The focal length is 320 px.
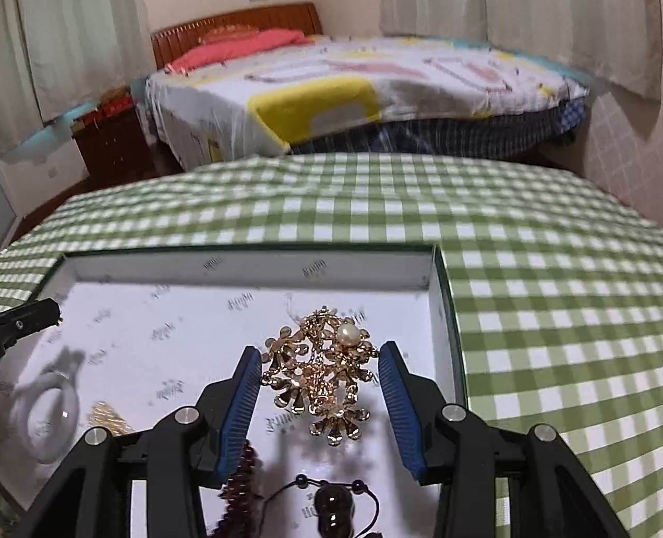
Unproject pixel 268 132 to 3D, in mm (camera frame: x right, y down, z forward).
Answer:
(-86, -191, 413)

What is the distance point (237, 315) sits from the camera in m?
0.201

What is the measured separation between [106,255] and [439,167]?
0.381m

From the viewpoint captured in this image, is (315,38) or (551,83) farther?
(315,38)

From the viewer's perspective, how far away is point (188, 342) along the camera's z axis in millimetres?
187

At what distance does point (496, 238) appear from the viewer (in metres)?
0.233

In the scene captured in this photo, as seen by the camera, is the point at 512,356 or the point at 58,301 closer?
the point at 512,356

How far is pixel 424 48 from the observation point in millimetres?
1008

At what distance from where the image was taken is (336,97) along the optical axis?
44.7cm

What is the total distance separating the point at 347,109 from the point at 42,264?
0.499 meters

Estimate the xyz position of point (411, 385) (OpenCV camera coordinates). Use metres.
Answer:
(0.024, 0.035, 0.090)

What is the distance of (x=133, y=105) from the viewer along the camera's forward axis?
1518mm

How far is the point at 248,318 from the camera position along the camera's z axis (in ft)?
0.649

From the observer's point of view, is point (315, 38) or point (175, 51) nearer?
point (175, 51)

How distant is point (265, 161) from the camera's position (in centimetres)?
39.1

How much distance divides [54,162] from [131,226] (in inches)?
91.79

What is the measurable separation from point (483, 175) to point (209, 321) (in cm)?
35.0

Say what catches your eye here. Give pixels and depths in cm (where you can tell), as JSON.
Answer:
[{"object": "dark red bead bracelet", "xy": [237, 507]}, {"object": "shallow dark-green tray", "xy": [451, 335], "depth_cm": 14.1}, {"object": "black cord", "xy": [336, 517]}, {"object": "pearl", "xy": [348, 334], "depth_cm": 12.3}]
